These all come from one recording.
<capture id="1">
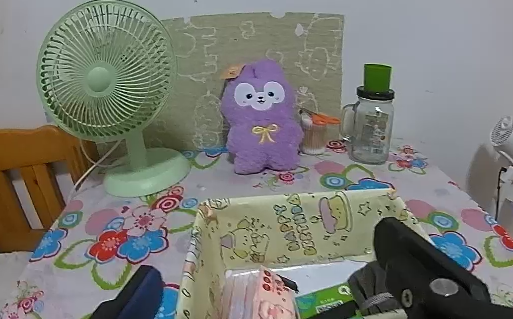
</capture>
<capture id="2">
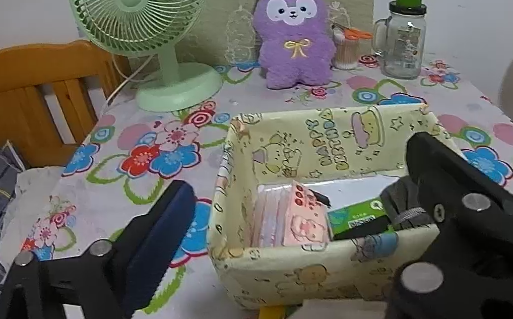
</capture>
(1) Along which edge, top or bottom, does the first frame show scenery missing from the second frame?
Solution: top
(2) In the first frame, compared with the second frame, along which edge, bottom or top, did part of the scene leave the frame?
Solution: bottom
